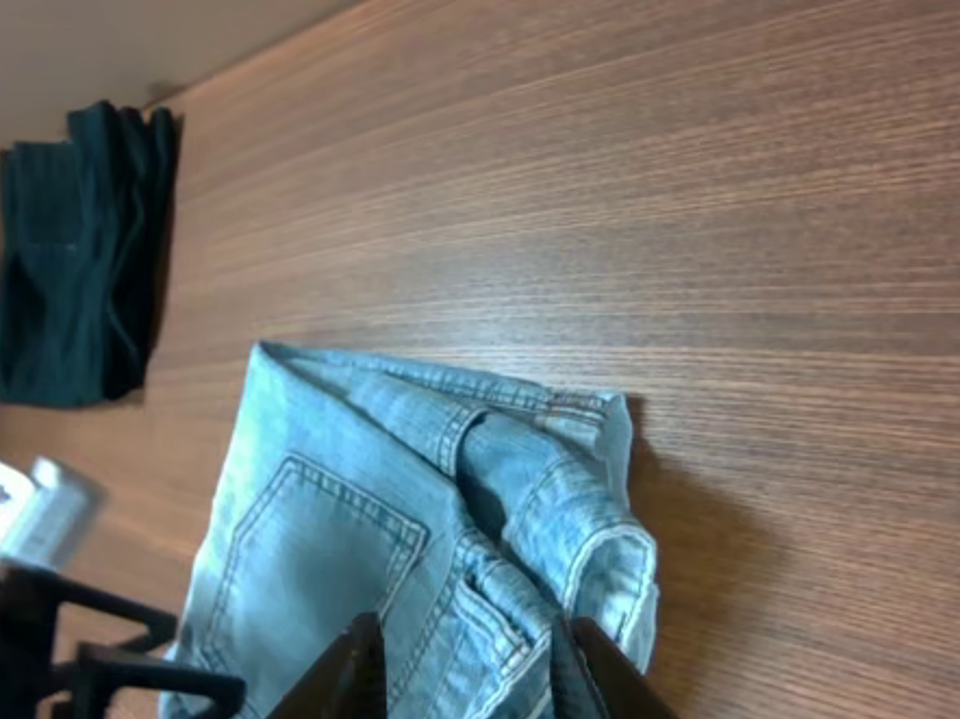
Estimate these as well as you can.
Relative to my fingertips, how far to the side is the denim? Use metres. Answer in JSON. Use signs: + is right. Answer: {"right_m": -0.028}
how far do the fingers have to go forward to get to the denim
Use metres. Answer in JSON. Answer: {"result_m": 0.174}
